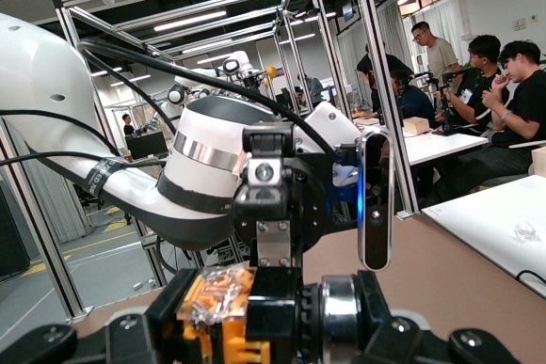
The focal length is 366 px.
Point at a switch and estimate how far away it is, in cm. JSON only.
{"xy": [226, 312], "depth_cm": 12.0}
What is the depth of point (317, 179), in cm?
22.8
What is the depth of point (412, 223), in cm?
119.3
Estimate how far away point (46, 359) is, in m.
0.095
